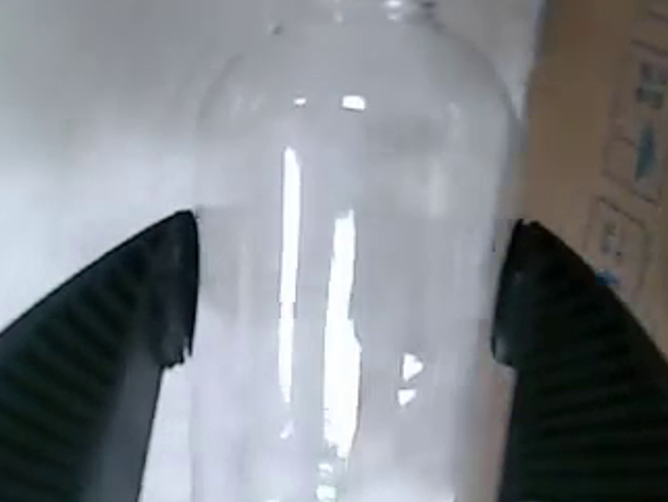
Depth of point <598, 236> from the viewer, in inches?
About 6.0in.

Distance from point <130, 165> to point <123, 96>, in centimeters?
It comes to 1.2cm.

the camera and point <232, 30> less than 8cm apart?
nope

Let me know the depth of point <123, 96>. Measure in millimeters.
It's about 152mm away.

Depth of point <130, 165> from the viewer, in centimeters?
I'd say 15.7cm.

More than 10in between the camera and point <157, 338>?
nope

